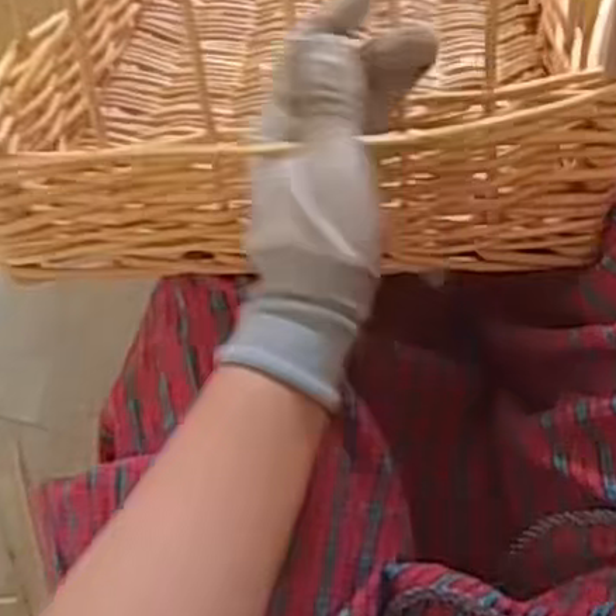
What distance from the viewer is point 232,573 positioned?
0.418m

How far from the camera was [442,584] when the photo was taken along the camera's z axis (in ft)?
1.665

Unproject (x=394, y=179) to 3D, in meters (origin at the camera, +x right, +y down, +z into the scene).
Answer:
(0.048, -0.072, 0.531)

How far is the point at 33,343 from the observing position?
98.5 centimetres

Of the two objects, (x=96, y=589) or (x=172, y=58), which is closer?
(x=96, y=589)

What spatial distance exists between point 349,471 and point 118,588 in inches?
7.10

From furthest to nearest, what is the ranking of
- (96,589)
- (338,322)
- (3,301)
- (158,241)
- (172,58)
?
1. (3,301)
2. (172,58)
3. (158,241)
4. (338,322)
5. (96,589)

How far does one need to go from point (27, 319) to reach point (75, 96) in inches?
15.97

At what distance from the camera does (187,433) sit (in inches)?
16.73

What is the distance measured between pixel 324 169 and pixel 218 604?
0.184 meters

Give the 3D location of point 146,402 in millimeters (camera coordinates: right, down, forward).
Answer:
(-91, 53, 584)

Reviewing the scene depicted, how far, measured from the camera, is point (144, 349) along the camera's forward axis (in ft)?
1.971

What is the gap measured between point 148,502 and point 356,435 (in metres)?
0.164

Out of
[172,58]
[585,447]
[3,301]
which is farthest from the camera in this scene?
[3,301]

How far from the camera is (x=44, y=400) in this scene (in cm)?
96.7

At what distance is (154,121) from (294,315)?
27.9 centimetres

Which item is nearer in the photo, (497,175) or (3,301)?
(497,175)

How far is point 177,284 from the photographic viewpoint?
0.598 m

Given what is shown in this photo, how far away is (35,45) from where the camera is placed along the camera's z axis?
572mm

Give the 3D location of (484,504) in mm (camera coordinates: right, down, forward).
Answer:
(107, 117, 596)

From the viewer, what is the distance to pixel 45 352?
98.7cm

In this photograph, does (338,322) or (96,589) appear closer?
(96,589)

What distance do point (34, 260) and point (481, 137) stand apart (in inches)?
10.71
